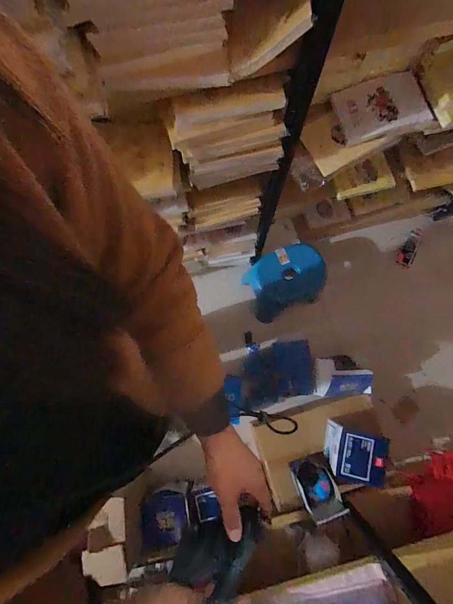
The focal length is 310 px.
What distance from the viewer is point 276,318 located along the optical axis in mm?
1244

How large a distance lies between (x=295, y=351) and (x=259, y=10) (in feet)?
3.361

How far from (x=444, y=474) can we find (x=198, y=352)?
0.968 meters

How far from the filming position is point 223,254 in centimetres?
108.5

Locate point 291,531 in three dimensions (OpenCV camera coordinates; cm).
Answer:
(22.6, 79.8, 107.3)

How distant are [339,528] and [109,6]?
1.404 metres

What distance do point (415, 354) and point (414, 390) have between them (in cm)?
14.7

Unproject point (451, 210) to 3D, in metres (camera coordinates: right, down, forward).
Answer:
(0.926, -0.377, 1.275)

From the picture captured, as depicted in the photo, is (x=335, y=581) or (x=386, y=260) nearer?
(x=335, y=581)

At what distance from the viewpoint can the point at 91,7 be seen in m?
0.365

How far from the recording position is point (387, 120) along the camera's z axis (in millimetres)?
671

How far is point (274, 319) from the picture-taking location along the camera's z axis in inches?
48.96

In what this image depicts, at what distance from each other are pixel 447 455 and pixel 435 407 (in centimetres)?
18.3

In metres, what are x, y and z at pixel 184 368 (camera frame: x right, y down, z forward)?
(-0.174, 0.275, 1.278)

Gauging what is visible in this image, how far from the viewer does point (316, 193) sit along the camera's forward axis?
1140 mm

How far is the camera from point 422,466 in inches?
43.68

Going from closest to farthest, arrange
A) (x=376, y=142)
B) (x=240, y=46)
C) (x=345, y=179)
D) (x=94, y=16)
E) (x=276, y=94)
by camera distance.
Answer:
(x=94, y=16), (x=240, y=46), (x=276, y=94), (x=376, y=142), (x=345, y=179)

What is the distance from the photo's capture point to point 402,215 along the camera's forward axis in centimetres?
134.3

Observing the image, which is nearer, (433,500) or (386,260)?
(433,500)

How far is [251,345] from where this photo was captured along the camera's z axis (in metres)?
1.270

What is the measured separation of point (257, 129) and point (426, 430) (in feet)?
4.210

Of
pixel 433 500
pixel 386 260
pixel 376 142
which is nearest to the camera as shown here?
pixel 376 142

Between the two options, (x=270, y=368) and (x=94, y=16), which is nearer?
(x=94, y=16)
